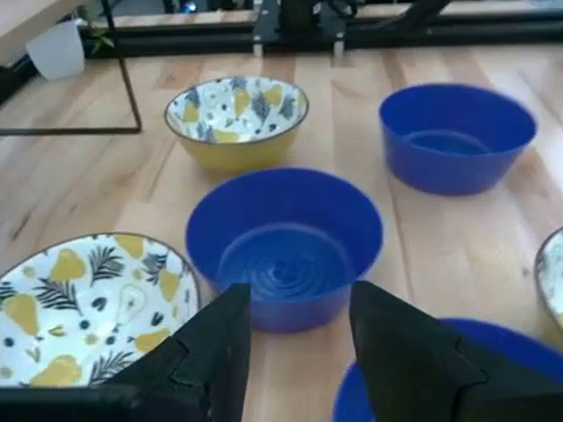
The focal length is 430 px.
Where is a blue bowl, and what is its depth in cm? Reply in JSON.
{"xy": [457, 130], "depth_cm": 39.6}
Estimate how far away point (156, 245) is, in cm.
24.3
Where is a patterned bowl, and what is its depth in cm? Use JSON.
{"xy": [233, 118], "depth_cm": 41.6}
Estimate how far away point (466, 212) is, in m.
0.328
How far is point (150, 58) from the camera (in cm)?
61.8
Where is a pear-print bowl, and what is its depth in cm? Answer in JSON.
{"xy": [86, 304], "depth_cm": 25.9}
